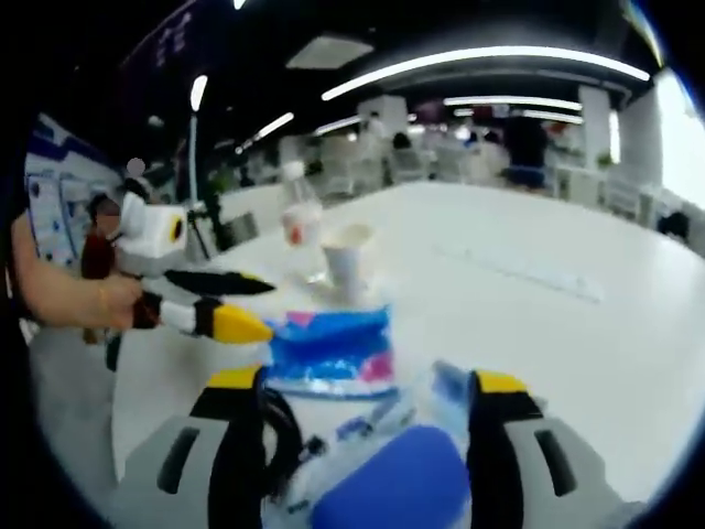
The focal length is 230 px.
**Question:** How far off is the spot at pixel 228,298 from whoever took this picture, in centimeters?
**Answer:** 34.4cm

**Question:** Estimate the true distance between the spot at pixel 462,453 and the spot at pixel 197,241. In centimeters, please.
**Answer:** 174.6cm

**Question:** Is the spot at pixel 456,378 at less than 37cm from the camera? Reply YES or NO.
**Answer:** YES

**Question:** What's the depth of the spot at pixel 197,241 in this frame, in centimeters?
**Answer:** 132.7cm

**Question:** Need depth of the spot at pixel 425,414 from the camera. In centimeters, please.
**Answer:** 14.5cm

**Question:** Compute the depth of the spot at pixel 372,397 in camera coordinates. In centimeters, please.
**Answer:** 17.0cm

